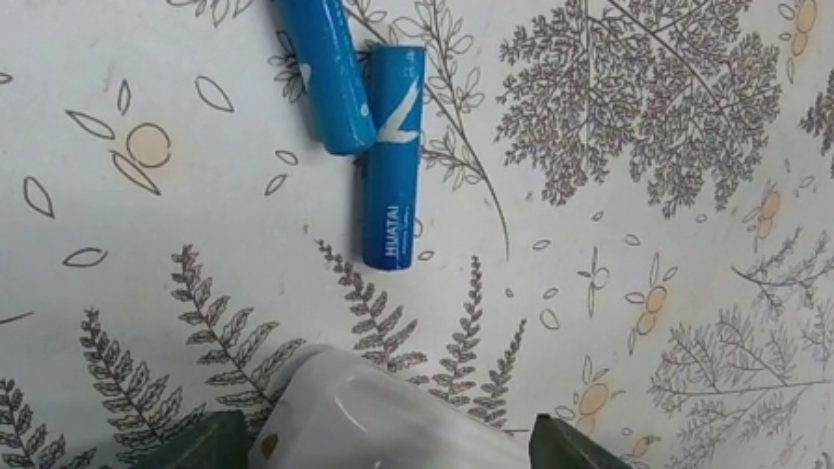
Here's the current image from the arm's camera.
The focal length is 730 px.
aligned with the batteries near (x=339, y=86) within 2 centimeters? Answer yes or no.
no
Tell me the along-axis distance from the gripper's tips to the batteries near (x=339, y=86). A rough figure will do.
That'd be 3 centimeters.
Need the left-right offset of the floral table cover near (x=40, y=114) wrt the fingertips. A rough figure will do.
Roughly 5 centimeters left.
With 3 centimeters more along my pointing direction, would I still be short of the floral table cover near (x=40, y=114)? Answer yes or no.
no
